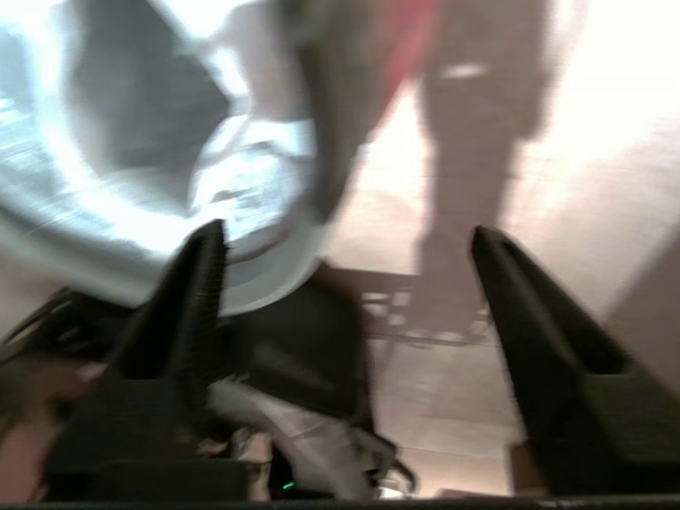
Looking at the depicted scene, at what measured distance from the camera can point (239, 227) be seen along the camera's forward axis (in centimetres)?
22.8

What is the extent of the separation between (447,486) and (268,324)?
3.877 ft

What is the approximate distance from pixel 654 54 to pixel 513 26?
0.126m

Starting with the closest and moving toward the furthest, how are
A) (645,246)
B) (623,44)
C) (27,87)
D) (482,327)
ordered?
(27,87) < (623,44) < (645,246) < (482,327)

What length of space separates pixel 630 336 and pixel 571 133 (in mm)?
428

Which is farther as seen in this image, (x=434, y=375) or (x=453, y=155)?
(x=434, y=375)

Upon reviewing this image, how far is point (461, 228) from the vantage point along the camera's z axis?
59.7cm

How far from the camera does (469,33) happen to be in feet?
1.343

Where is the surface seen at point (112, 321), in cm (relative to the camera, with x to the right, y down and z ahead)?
(-23.2, 6.8, 45.1)

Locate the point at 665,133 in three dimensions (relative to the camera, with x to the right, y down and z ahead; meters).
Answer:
(0.322, -0.120, 0.466)

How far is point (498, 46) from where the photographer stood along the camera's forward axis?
0.416 m

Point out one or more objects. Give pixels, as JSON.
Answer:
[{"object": "ring", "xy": [265, 276]}]

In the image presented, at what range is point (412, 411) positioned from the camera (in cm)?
103.9

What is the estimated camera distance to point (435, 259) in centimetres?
65.0

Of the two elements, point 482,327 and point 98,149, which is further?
point 482,327

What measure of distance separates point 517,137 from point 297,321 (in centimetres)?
33.9

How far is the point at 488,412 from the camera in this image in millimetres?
1009

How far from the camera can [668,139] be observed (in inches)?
18.57
